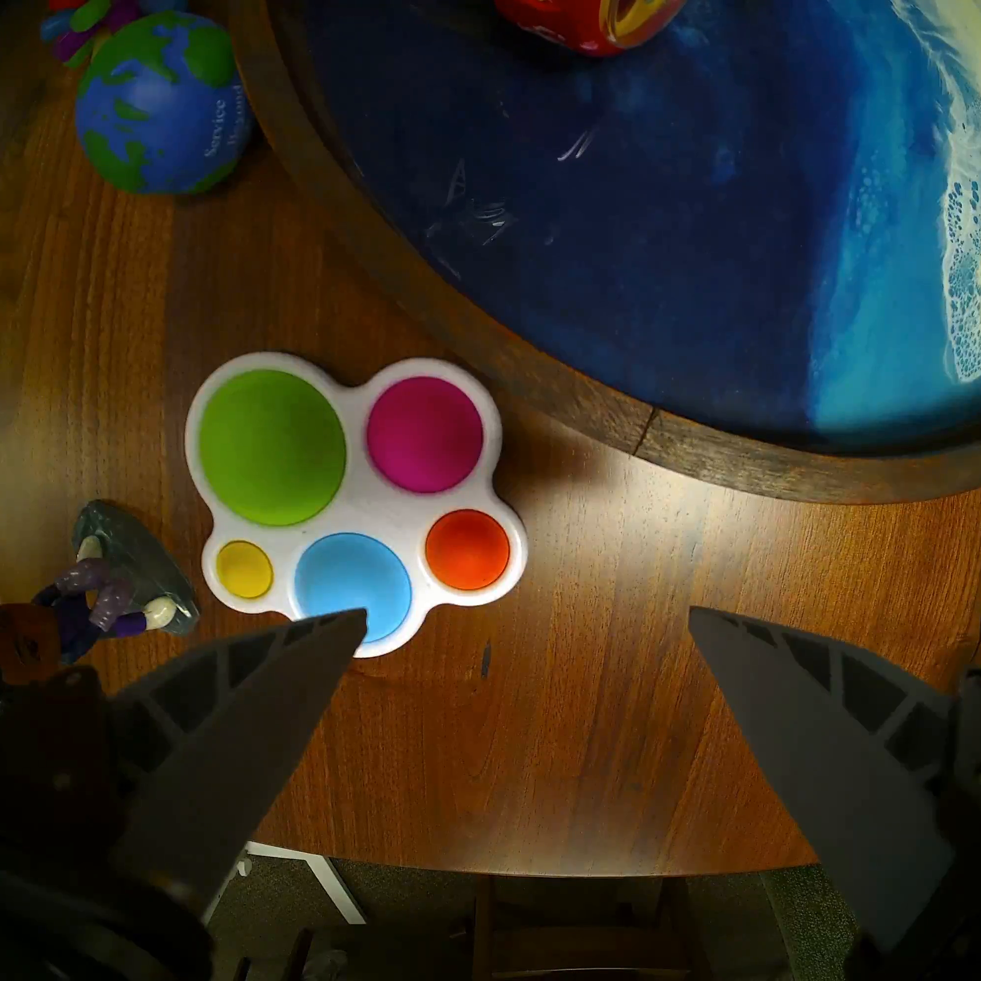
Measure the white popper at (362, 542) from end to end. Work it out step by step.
Real span ≈ 11.0 cm
Edges: (340, 384), (379, 656)
Span in the image = √((379 - 340)² + (656 - 384)²) = 275 px
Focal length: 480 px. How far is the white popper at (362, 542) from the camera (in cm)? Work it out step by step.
Distance from the camera = focal length × real span / span in the image = 480 × 11.0 / 275 = 19.2 cm
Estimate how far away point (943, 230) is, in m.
0.157
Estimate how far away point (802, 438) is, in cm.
17.3
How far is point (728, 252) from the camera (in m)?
0.161
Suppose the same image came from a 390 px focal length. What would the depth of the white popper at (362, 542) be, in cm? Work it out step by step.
Distance from the camera = focal length × real span / span in the image = 390 × 11.0 / 275 = 15.6 cm
